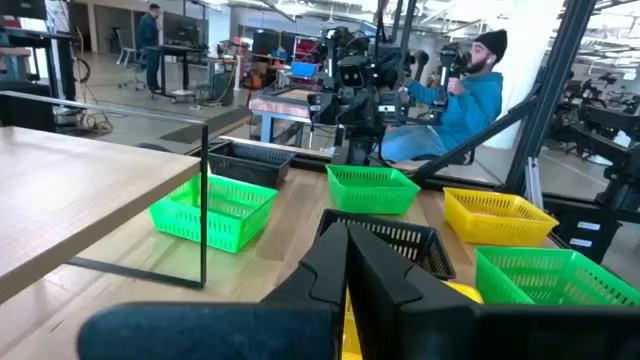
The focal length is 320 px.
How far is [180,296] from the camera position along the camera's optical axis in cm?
33.5

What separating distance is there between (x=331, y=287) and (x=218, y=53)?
4.01m

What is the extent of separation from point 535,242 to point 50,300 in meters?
0.66

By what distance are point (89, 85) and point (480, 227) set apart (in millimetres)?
4201

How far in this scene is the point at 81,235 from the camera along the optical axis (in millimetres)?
169

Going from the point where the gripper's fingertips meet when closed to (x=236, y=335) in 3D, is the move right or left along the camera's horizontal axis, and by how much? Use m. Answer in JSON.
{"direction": "left", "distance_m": 0.019}

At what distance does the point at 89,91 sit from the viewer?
3338 mm

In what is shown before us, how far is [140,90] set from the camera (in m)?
3.66

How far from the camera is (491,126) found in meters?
0.70

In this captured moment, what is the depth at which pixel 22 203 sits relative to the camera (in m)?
0.19

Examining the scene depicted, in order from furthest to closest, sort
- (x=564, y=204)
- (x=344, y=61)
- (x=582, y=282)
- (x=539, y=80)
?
(x=564, y=204) → (x=539, y=80) → (x=344, y=61) → (x=582, y=282)

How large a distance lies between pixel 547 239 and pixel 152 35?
12.921 ft

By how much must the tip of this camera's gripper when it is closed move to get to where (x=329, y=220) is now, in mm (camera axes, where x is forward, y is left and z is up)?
(358, 0, -34)

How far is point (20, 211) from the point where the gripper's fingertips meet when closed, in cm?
19.1

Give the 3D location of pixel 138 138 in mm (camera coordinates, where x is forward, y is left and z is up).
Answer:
(3184, 1820, 444)

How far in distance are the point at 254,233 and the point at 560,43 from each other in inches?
26.11

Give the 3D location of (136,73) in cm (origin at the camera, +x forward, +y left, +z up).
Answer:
(358.3, 207.5, 122.7)

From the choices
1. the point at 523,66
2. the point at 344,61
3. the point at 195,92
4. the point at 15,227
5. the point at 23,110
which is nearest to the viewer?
the point at 15,227

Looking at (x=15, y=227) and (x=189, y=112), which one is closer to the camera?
(x=15, y=227)

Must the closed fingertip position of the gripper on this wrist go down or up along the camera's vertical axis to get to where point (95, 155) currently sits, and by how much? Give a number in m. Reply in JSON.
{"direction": "up", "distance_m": 0.042}

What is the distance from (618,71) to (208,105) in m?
4.19

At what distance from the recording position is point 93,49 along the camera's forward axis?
11.564 ft

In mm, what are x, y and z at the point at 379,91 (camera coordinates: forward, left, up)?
(612, -108, 174)

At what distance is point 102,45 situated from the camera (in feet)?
11.58

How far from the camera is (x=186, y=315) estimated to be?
1.33 inches

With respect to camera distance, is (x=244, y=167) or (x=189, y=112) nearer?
(x=244, y=167)
